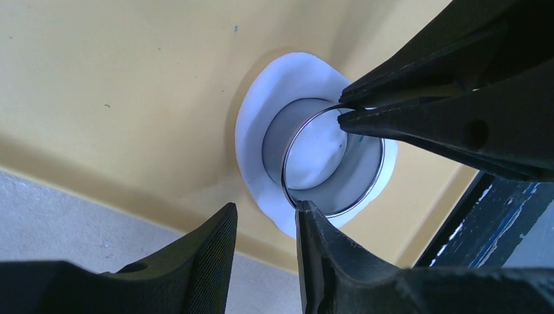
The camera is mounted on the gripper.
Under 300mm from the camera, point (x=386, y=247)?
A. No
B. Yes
B

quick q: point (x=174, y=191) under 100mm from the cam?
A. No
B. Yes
A

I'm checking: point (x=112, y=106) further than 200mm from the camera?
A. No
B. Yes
A

